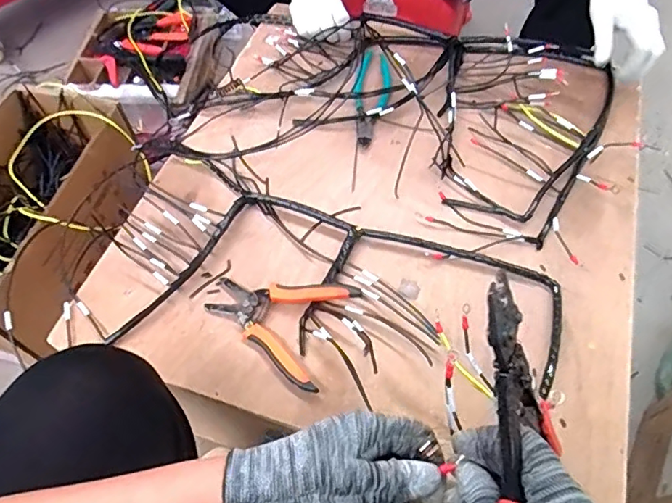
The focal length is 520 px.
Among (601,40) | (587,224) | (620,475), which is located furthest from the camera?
(601,40)

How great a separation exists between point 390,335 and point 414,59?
0.467m

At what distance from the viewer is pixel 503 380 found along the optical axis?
288 millimetres

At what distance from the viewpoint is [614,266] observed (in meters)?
0.612

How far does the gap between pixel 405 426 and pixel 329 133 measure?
47.9 centimetres

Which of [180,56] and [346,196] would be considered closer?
[346,196]

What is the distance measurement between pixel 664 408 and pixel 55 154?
41.38 inches

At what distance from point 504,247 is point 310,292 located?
236 millimetres

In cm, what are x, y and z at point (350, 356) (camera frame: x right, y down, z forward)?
(1.6, 11.2, 55.9)

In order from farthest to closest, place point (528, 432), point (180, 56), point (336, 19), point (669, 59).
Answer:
point (669, 59), point (180, 56), point (336, 19), point (528, 432)

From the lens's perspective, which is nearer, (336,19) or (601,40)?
(601,40)

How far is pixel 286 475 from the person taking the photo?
31.1cm

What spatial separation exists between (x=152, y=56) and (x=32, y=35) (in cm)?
44.7

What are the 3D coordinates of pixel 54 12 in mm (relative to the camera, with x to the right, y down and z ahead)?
(-706, -600, 1316)

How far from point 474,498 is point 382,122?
541 millimetres

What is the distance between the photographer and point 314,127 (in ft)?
2.359

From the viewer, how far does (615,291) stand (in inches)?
23.29

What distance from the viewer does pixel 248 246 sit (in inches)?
24.96

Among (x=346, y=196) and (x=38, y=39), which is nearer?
(x=346, y=196)

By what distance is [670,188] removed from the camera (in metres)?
1.030

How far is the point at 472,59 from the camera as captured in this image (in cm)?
81.2

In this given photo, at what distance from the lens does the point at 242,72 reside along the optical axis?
0.813 meters

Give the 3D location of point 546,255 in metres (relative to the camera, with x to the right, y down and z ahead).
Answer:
(0.247, 0.005, 0.615)
